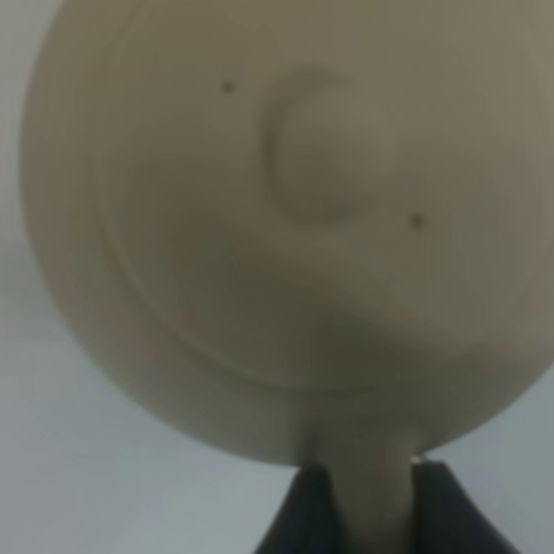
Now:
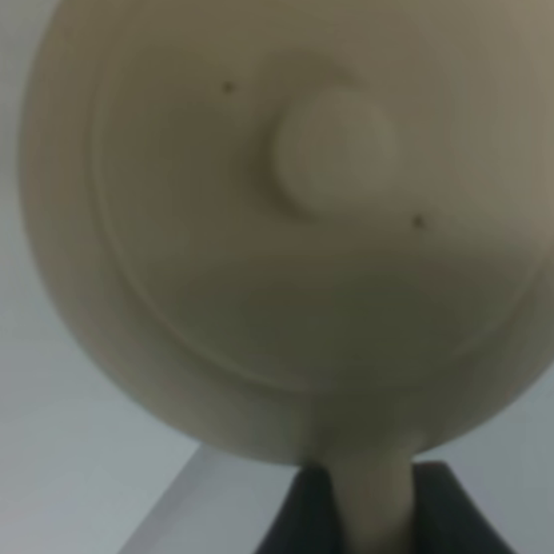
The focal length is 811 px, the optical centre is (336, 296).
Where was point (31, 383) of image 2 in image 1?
[140, 415]
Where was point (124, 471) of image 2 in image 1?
[255, 510]
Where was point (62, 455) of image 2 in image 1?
[186, 494]
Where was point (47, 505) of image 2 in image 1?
[181, 550]
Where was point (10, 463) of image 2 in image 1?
[135, 505]
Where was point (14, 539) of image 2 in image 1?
out of view
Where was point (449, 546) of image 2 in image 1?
on the gripper
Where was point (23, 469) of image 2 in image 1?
[150, 510]
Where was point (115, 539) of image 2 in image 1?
out of view
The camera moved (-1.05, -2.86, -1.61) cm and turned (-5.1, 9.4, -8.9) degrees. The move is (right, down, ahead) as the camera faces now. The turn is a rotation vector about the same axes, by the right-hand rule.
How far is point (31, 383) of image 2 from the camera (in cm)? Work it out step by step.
In image 1: (140, 415)
Lens distortion: small
Without the rotation = (140, 415) rotated by (5.1, -9.4, 8.9) degrees = (-17, 303)
Shift in y = 303 − 383 = -80 px
Pixels from centre = 303 − 296 = 7 px
Depth = (focal length × move down − pixels from centre × move ahead) / shift = (811 × (-2.86) − 7 × (-1.61)) / (-80) = (-2319.46 − (-11.27)) / (-80) = -2308.19 / (-80) = 28.9 cm
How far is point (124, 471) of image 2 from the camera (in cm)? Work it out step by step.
In image 1: (255, 510)
Lens distortion: small
Without the rotation = (255, 510) rotated by (5.1, -9.4, 8.9) degrees = (93, 415)
Shift in y = 415 − 471 = -56 px
Pixels from centre = 415 − 296 = 119 px
Depth = (focal length × move down − pixels from centre × move ahead) / shift = (811 × (-2.86) − 119 × (-1.61)) / (-56) = (-2319.46 − (-191.59)) / (-56) = -2127.87 / (-56) = 38.0 cm
